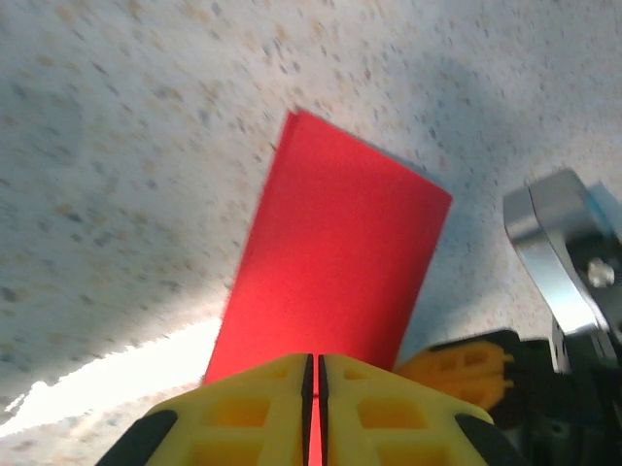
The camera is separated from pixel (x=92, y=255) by 9.1 centimetres.
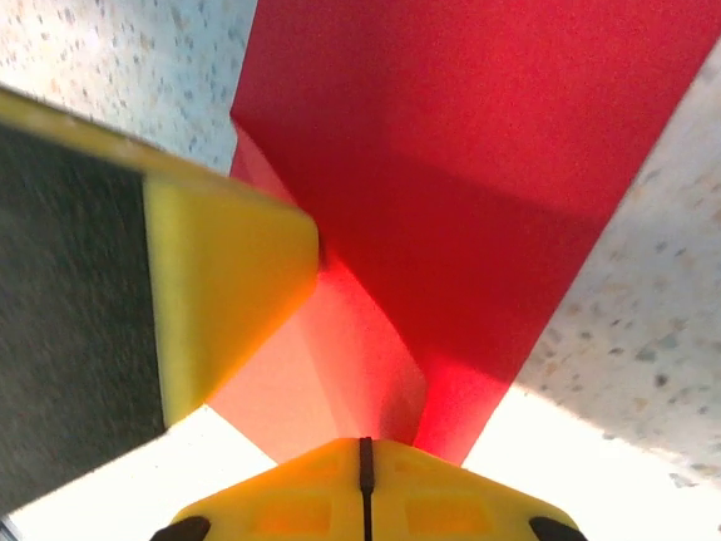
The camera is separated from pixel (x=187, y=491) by 18.1 centimetres.
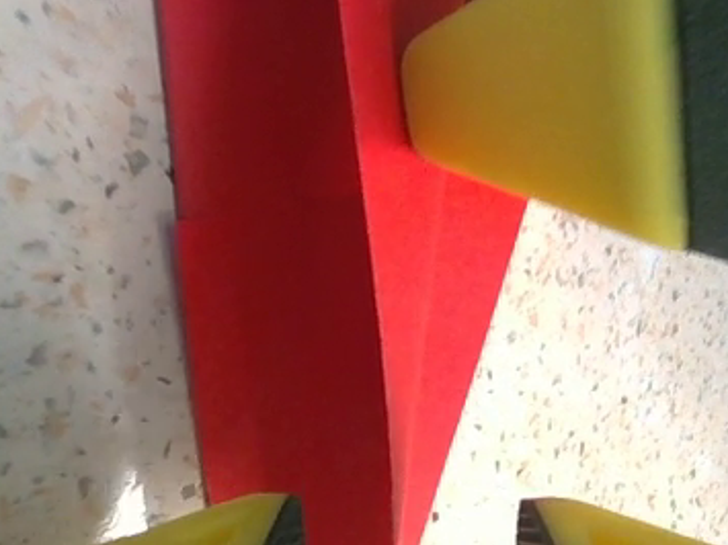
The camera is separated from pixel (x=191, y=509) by 10.9 centimetres.
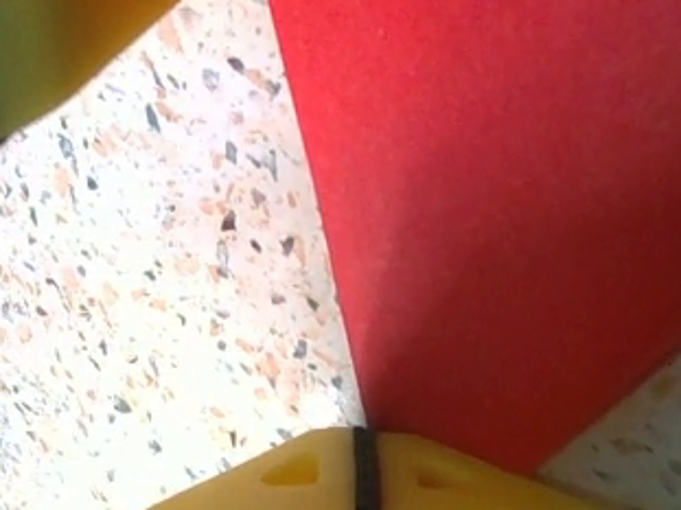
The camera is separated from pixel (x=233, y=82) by 8.7 centimetres.
